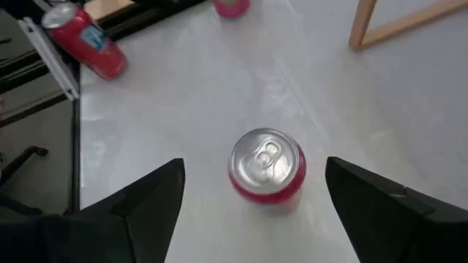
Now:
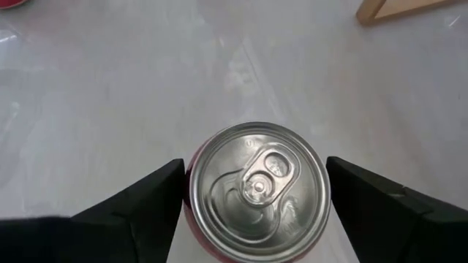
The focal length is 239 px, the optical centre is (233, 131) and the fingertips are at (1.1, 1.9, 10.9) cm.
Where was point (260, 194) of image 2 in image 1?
[264, 162]
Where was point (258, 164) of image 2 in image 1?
[262, 148]
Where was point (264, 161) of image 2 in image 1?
[265, 146]
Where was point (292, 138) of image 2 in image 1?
[279, 134]
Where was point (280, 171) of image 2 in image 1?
[274, 150]
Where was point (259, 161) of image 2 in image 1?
[262, 147]
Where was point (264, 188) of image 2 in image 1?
[266, 159]
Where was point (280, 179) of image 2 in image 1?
[274, 154]
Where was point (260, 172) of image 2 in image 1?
[263, 152]
